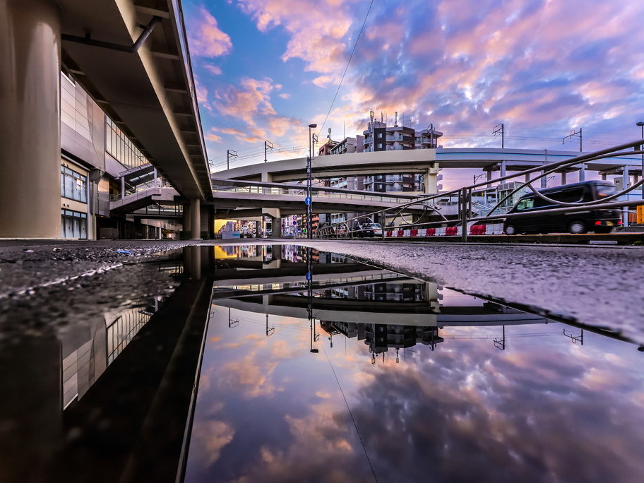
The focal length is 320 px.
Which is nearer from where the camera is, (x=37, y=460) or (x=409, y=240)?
(x=37, y=460)

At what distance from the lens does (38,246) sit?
4184mm

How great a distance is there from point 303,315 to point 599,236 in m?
6.80

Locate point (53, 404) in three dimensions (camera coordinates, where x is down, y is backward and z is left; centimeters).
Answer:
(22, -45, 36)

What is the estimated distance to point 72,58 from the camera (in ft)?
24.6

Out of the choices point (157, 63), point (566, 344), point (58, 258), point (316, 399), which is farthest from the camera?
point (157, 63)

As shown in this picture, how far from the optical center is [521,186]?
5.04 m

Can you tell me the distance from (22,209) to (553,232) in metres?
15.6

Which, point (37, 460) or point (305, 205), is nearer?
point (37, 460)

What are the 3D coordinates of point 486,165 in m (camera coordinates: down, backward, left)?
(-9.98, -40.97, -21.72)

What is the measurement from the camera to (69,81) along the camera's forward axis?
75.9ft

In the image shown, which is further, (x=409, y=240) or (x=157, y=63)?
(x=409, y=240)

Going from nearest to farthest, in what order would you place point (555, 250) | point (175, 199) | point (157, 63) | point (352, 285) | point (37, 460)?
point (37, 460) < point (352, 285) < point (555, 250) < point (157, 63) < point (175, 199)

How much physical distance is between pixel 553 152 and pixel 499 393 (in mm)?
51571

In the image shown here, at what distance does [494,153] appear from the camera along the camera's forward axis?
127 ft

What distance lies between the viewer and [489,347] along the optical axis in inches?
27.8

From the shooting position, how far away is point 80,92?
24871 mm

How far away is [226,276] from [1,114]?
253 inches

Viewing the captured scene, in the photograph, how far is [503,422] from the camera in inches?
16.7

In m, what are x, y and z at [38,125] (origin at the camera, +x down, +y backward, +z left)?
(-2.05, -5.91, 4.99)

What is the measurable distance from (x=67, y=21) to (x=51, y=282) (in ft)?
25.3

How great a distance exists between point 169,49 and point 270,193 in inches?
926

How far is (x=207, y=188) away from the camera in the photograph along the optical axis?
79.7 feet
